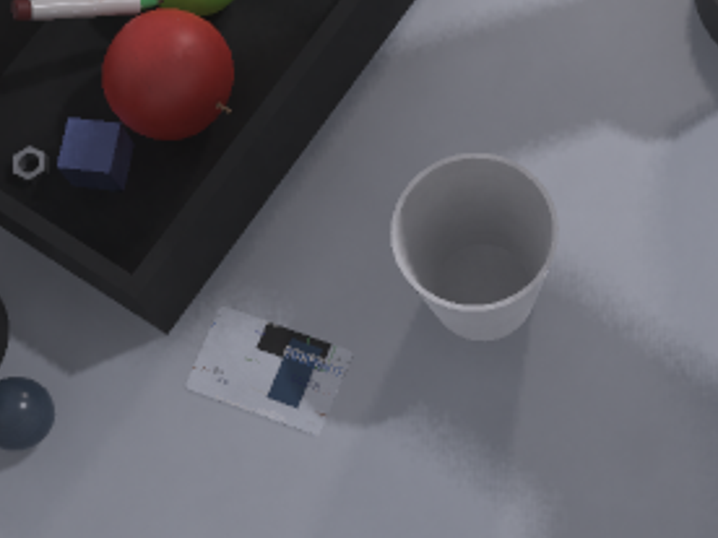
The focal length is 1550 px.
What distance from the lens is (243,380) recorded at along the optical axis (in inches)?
36.32

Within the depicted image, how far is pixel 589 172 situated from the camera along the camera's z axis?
36.93 inches

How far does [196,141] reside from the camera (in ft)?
3.19

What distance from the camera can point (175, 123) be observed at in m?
0.92

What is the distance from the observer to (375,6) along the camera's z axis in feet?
3.07
